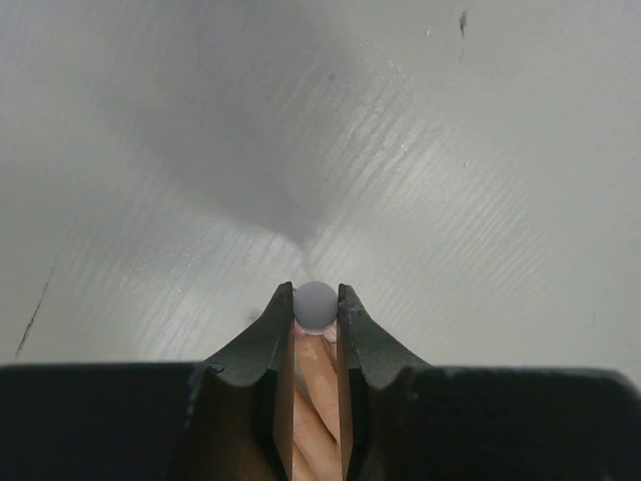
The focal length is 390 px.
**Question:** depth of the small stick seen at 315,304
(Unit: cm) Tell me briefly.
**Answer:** Estimated at 13.0 centimetres.

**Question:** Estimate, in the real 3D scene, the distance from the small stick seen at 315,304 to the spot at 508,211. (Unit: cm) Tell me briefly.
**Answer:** Around 10.3 centimetres, point to point.

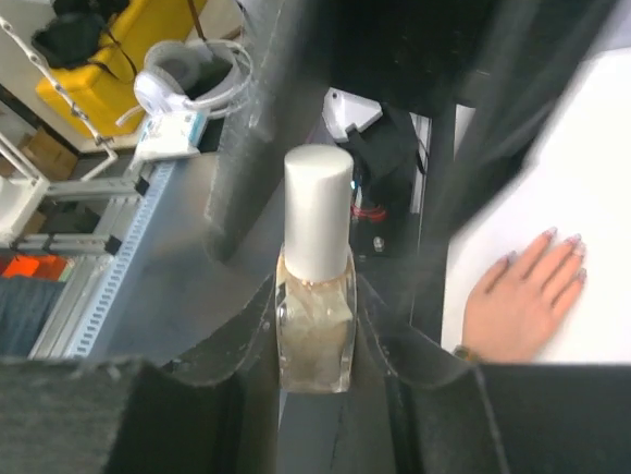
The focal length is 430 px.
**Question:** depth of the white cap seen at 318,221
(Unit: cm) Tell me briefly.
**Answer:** Estimated at 9.9 centimetres.

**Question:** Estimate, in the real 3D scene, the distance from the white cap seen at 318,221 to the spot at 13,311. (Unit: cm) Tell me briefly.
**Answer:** Around 94.3 centimetres, point to point.

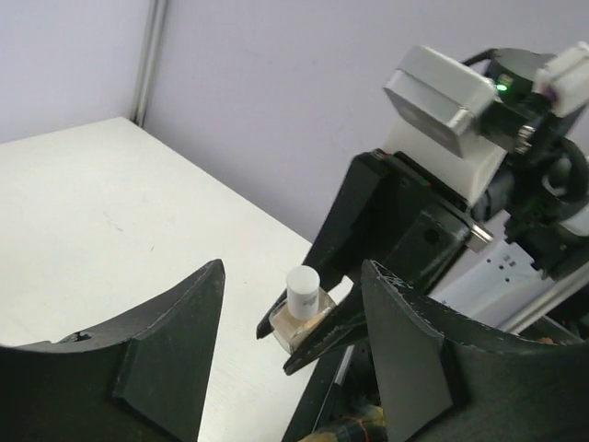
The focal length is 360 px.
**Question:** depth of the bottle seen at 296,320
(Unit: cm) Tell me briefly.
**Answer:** Estimated at 19.3 centimetres.

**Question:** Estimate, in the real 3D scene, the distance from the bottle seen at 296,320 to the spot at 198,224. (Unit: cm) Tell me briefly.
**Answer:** Around 55.7 centimetres, point to point.

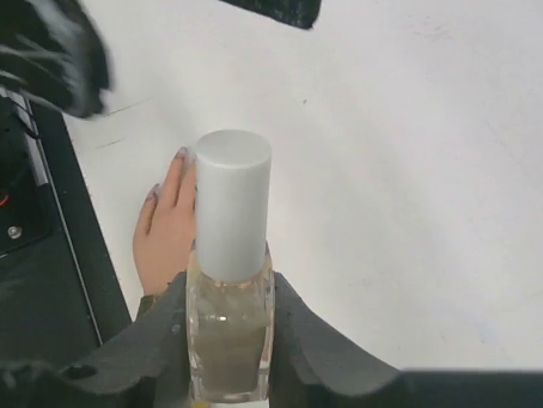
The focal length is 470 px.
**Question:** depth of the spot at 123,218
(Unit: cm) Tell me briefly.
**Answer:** Estimated at 49.6 centimetres.

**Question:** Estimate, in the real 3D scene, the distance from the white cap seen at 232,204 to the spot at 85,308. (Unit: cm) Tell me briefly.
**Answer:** Around 40.8 centimetres, point to point.

